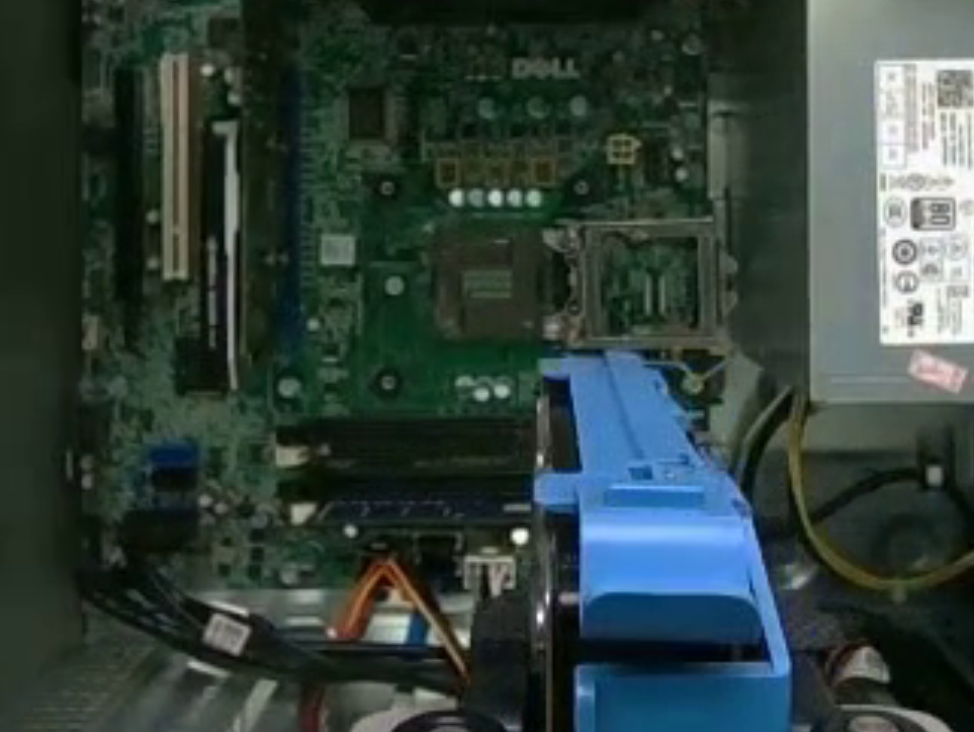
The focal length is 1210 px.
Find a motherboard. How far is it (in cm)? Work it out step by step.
Position in the image: (356, 214)
Endpoints: (82, 270), (725, 278)
Size in the image = √((725 − 82)² + (278 − 270)²) = 643 px
Real size ≈ 24.6 cm
Distance = focal length × real size ÷ size in the image = 1210 × 24.6 ÷ 643 = 46.3 cm
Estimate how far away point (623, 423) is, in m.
0.18
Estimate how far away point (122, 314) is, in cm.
46.3
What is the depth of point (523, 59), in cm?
46.8
